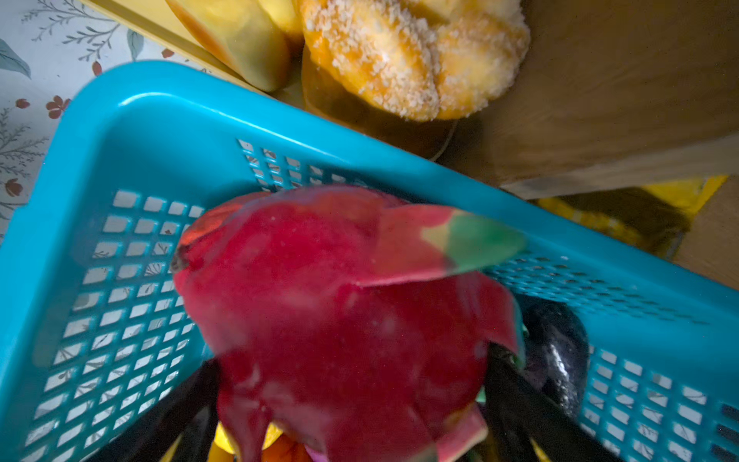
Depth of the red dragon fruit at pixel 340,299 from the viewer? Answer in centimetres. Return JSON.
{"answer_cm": 6.7}
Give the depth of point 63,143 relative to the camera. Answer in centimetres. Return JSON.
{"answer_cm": 9.0}
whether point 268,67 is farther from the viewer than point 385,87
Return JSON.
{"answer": true}
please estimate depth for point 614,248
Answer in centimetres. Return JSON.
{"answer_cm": 11.1}
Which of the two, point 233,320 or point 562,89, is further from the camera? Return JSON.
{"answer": "point 562,89"}
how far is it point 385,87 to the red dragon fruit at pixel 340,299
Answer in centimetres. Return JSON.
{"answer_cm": 8.9}
